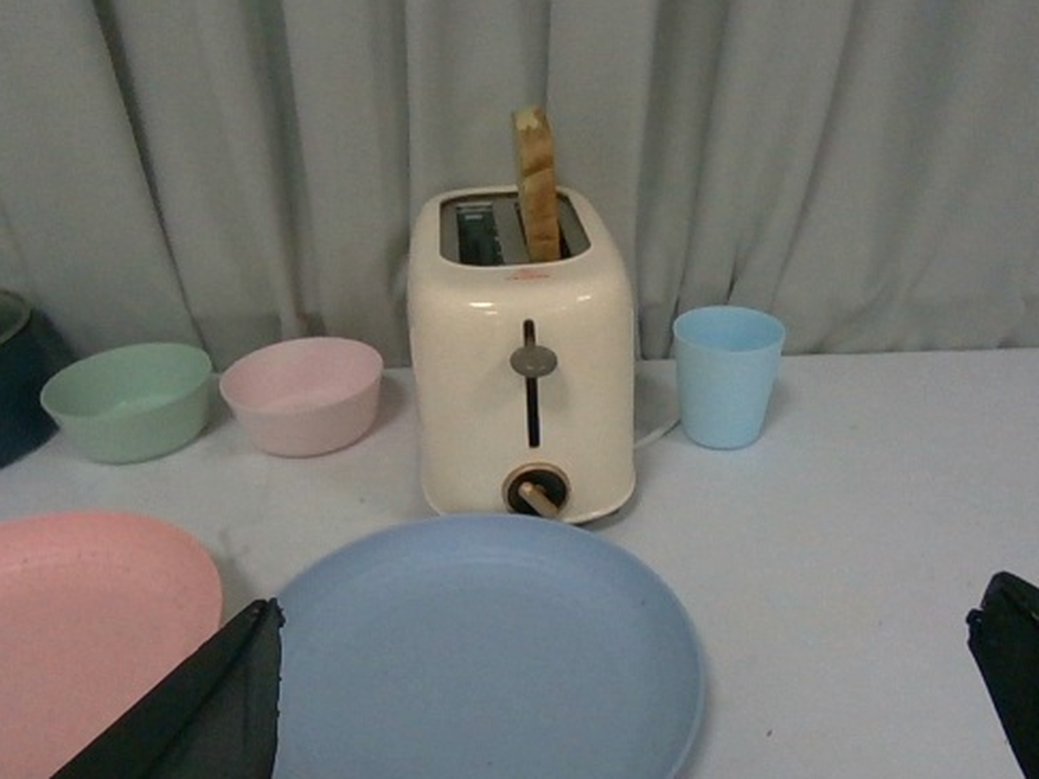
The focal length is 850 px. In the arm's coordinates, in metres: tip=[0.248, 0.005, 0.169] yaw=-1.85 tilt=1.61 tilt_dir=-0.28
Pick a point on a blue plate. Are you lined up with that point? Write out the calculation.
Blue plate: at (472, 692)
Spot straight below the gripper: below the image
Error right in the image: about -0.043 m
Error up in the image: about 0.231 m
Image right, in the arm's axes = (cos(yaw), sin(yaw)) = (cos(-1.85), sin(-1.85)) = (-0.276, -0.961)
Image up, in the arm's axes = (-sin(yaw), cos(yaw)) = (0.961, -0.276)
Move = error right * image right + error up * image up = -0.043 * (-0.276, -0.961) + 0.231 * (0.961, -0.276) = (0.234, -0.022) m
Target = tip + move = (0.248, 0.005) + (0.234, -0.022) = (0.482, -0.017) m
Length of the move = sqrt(0.234^2 + (-0.022)^2) = 0.235 m
Lined up (within 0.02 m)? 0.235 >= 0.02, so no
